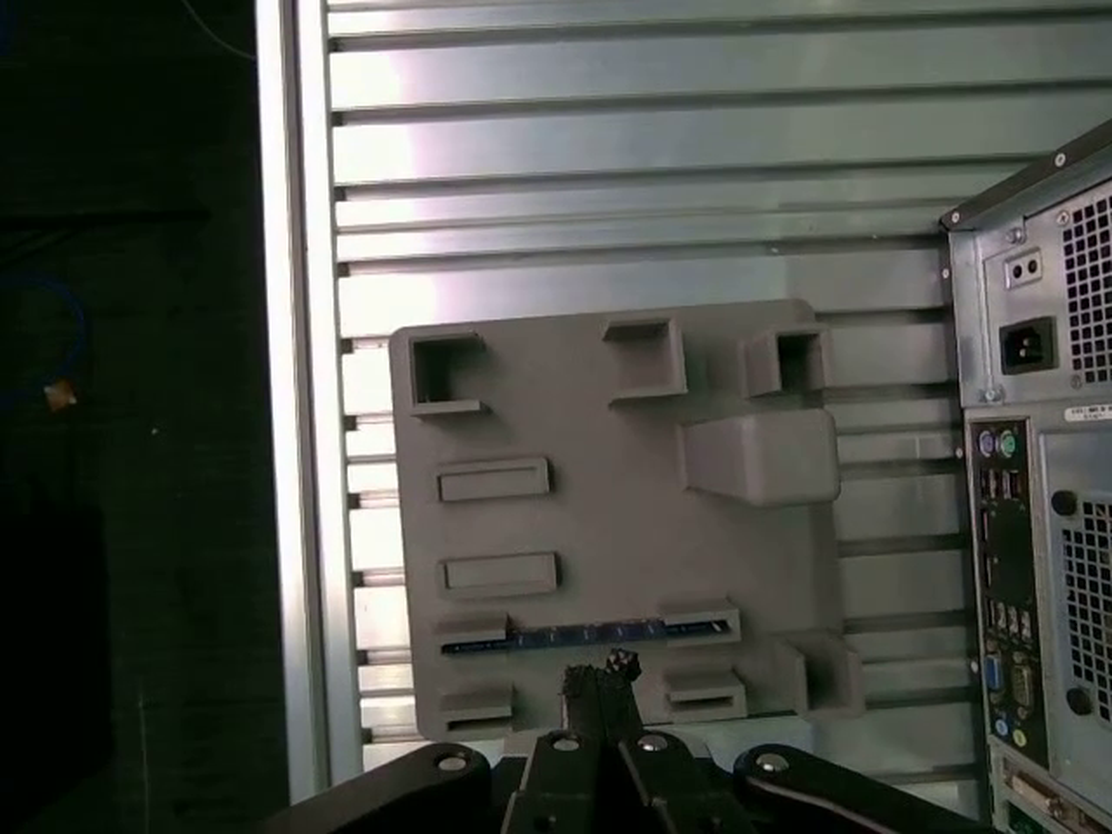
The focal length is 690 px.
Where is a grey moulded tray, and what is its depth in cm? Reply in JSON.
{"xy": [619, 478], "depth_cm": 34.5}
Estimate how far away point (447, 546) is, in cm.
34.3
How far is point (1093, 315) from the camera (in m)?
0.279
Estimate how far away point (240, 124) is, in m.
1.213
